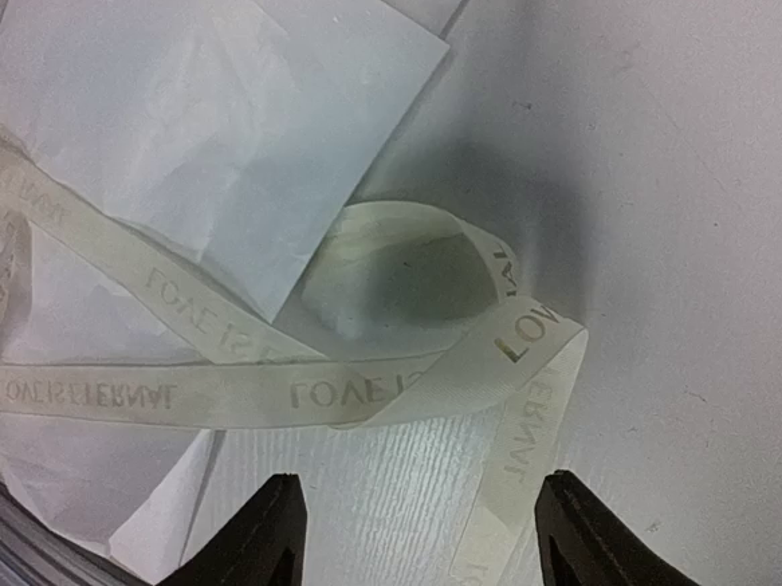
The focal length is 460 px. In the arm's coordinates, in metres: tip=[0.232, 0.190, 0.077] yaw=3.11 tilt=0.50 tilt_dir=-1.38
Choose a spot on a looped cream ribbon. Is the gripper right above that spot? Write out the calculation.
Looped cream ribbon: pixel (395, 388)
Where the gripper would land: (450, 399)
Error right in the image ≈ -0.021 m
Error up in the image ≈ 0.005 m
Image right, in the arm's axes = (cos(yaw), sin(yaw)) = (cos(3.11), sin(3.11)) = (-1.000, 0.032)
Image up, in the arm's axes = (-sin(yaw), cos(yaw)) = (-0.032, -1.000)
Move = error right × image right + error up × image up = -0.021 × (-1.000, 0.032) + 0.005 × (-0.032, -1.000) = (0.021, -0.006) m
New position = tip + move = (0.232, 0.190) + (0.021, -0.006) = (0.253, 0.184) m
Length of the move = √(0.021² + (-0.006)²) = 0.022 m
Lined up (within 0.02 m)? 0.022 ≥ 0.02, so no
